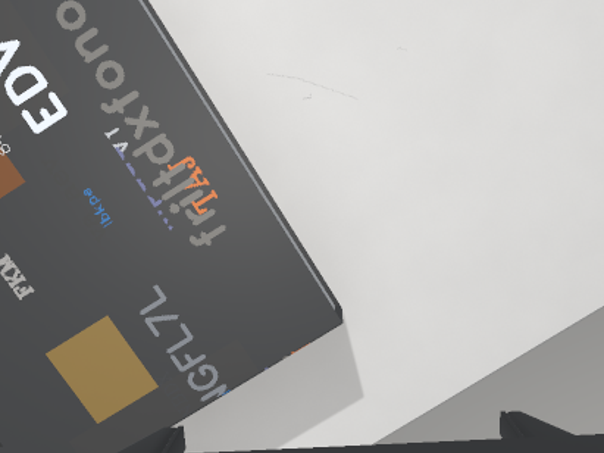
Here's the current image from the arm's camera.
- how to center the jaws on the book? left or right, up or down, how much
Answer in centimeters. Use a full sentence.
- The lateral and vertical move bringing the gripper in line with the book is 8.3 cm to the left and 5.1 cm up.
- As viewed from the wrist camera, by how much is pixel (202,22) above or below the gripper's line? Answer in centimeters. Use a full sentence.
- Measured in the wrist cam image, pixel (202,22)'s vertical distance from the end effector's aim line is 13.1 cm up.
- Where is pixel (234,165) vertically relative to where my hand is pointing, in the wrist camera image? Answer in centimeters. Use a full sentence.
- The up/down move of the end effector in its own frame that lines it up with pixel (234,165) is 7.5 cm up.
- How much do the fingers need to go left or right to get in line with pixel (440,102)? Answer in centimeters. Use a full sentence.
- The lateral move that lines the hand up with pixel (440,102) is 4.2 cm to the right.
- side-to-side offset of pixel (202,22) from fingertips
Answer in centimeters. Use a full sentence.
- To line the gripper up with pixel (202,22), it needs to move 5.5 cm to the left.
